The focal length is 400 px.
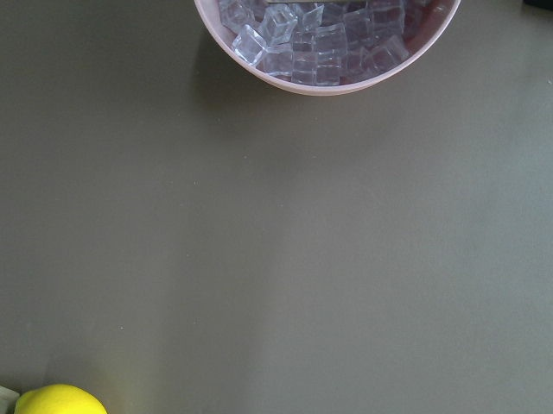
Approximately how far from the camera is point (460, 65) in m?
0.370

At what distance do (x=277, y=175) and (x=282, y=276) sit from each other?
0.096 m

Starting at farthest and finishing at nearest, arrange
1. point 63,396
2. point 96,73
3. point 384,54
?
1. point 96,73
2. point 63,396
3. point 384,54

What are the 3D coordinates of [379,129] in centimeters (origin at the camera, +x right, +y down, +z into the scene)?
(9.6, -7.1, 37.4)

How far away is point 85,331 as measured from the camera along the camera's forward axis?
1.274ft

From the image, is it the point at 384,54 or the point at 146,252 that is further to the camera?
the point at 146,252

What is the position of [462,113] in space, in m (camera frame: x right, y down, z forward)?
(0.171, -0.086, 0.370)

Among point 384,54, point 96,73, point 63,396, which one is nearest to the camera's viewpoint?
point 384,54

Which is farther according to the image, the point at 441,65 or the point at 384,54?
the point at 441,65

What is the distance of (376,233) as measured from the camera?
0.373 meters

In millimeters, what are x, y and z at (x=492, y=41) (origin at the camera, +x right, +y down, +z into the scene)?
(199, -152, 369)

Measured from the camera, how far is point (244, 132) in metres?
0.380

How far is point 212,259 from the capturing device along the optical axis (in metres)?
0.382

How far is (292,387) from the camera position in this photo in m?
0.377

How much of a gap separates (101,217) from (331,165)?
227 mm

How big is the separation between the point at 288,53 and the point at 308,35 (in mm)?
23

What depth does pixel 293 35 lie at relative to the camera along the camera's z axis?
33.2 centimetres

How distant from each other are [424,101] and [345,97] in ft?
0.241

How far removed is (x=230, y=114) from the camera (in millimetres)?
381

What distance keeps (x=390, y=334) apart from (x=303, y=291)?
0.292 feet

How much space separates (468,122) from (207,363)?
1.097 feet

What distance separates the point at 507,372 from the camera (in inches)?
14.42

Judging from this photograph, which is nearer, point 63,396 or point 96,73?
point 63,396
